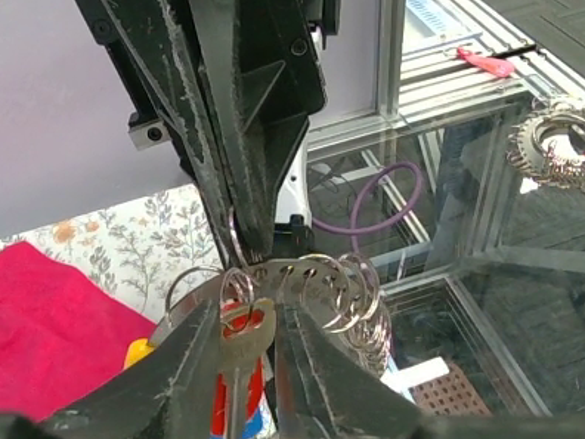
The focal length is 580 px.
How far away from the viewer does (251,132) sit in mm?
181

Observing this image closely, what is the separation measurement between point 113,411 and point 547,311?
626 mm

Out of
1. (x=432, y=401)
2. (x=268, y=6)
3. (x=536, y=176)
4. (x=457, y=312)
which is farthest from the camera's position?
(x=536, y=176)

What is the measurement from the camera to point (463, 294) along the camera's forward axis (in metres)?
0.64

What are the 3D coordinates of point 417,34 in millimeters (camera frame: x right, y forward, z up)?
(217, 1028, 322)

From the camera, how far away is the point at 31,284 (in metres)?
0.67

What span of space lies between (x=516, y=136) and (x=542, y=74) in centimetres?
18.8

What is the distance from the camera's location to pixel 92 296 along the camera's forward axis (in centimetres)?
65.7

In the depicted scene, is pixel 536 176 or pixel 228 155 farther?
pixel 536 176

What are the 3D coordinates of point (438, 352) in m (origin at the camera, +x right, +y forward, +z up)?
(0.149, 0.595, -0.137)

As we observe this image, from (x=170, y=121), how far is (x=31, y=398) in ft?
1.55

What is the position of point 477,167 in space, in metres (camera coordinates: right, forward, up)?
(0.247, 0.785, 0.069)

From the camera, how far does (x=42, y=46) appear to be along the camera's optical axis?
66.6 cm

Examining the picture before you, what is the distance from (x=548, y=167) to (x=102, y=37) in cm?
68.1

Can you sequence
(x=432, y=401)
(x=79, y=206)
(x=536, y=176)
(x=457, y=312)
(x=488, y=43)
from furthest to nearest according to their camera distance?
1. (x=488, y=43)
2. (x=79, y=206)
3. (x=536, y=176)
4. (x=457, y=312)
5. (x=432, y=401)

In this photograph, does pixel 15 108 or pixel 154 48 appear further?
pixel 15 108

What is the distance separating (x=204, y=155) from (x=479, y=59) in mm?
890

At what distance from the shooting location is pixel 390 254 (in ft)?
2.27

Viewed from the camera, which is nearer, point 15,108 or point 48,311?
point 48,311

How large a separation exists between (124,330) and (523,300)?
0.44 m

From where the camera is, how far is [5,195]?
77.8 centimetres

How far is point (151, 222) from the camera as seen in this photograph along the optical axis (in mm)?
755

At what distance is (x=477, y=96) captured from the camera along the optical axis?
0.89 metres
